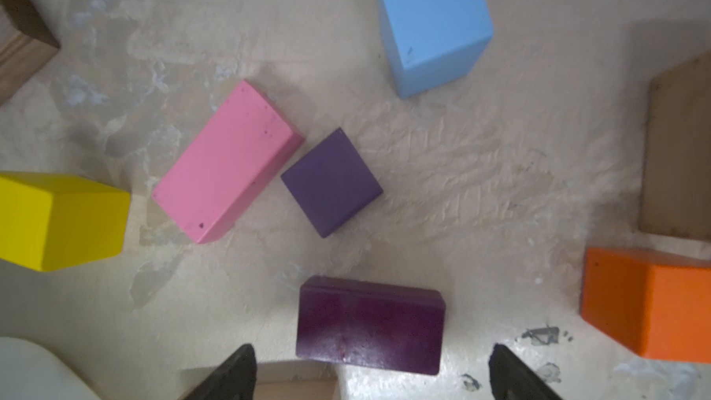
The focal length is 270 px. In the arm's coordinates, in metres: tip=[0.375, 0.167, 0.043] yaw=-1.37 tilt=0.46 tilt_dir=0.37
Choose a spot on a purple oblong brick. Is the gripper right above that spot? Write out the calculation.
Purple oblong brick: pixel (369, 325)
Spot straight below the gripper: (378, 344)
Error right in the image ~ -0.004 m
Error up in the image ~ 0.008 m
Image right, in the arm's axes = (cos(yaw), sin(yaw)) = (cos(-1.37), sin(-1.37)) = (0.199, -0.980)
Image up, in the arm's axes = (-sin(yaw), cos(yaw)) = (0.980, 0.199)
Move = error right * image right + error up * image up = -0.004 * (0.199, -0.980) + 0.008 * (0.980, 0.199) = (0.007, 0.006) m
Target = tip + move = (0.375, 0.167) + (0.007, 0.006) = (0.382, 0.173) m
Length of the move = sqrt(0.007**2 + 0.006**2) = 0.009 m
Lined up (within 0.02 m)? 0.009 < 0.02, so yes
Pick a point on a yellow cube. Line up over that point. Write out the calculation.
Yellow cube: pixel (61, 220)
Spot straight below the gripper: (378, 344)
Error right in the image ~ -0.123 m
Error up in the image ~ 0.047 m
Image right, in the arm's axes = (cos(yaw), sin(yaw)) = (cos(-1.37), sin(-1.37)) = (0.199, -0.980)
Image up, in the arm's axes = (-sin(yaw), cos(yaw)) = (0.980, 0.199)
Move = error right * image right + error up * image up = -0.123 * (0.199, -0.980) + 0.047 * (0.980, 0.199) = (0.022, 0.130) m
Target = tip + move = (0.375, 0.167) + (0.022, 0.130) = (0.397, 0.297) m
Length of the move = sqrt(0.022**2 + 0.130**2) = 0.132 m
Lined up already (within 0.02 m)? 0.132 >= 0.02, so no
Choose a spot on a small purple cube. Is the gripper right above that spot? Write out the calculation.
Small purple cube: pixel (330, 183)
Spot straight below the gripper: (378, 344)
Error right in the image ~ -0.019 m
Error up in the image ~ 0.062 m
Image right, in the arm's axes = (cos(yaw), sin(yaw)) = (cos(-1.37), sin(-1.37)) = (0.199, -0.980)
Image up, in the arm's axes = (-sin(yaw), cos(yaw)) = (0.980, 0.199)
Move = error right * image right + error up * image up = -0.019 * (0.199, -0.980) + 0.062 * (0.980, 0.199) = (0.057, 0.031) m
Target = tip + move = (0.375, 0.167) + (0.057, 0.031) = (0.432, 0.198) m
Length of the move = sqrt(0.057**2 + 0.031**2) = 0.065 m
Lined up (within 0.02 m)? 0.065 >= 0.02, so no
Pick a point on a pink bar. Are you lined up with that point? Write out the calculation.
Pink bar: pixel (227, 164)
Spot straight below the gripper: (378, 344)
Error right in the image ~ -0.061 m
Error up in the image ~ 0.070 m
Image right, in the arm's axes = (cos(yaw), sin(yaw)) = (cos(-1.37), sin(-1.37)) = (0.199, -0.980)
Image up, in the arm's axes = (-sin(yaw), cos(yaw)) = (0.980, 0.199)
Move = error right * image right + error up * image up = -0.061 * (0.199, -0.980) + 0.070 * (0.980, 0.199) = (0.056, 0.074) m
Target = tip + move = (0.375, 0.167) + (0.056, 0.074) = (0.431, 0.241) m
Length of the move = sqrt(0.056**2 + 0.074**2) = 0.093 m
Lined up (within 0.02 m)? 0.093 >= 0.02, so no
